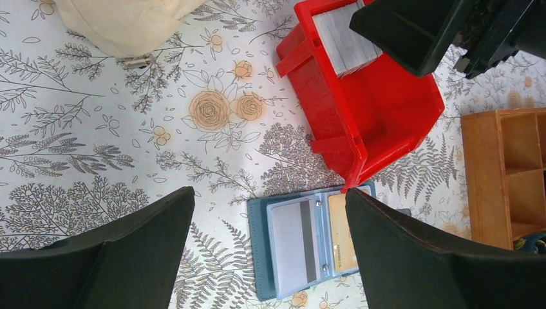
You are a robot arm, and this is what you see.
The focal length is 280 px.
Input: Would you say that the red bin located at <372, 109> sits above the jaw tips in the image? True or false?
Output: true
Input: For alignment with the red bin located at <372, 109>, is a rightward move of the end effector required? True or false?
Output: true
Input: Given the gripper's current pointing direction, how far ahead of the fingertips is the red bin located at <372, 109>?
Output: about 7.2 inches
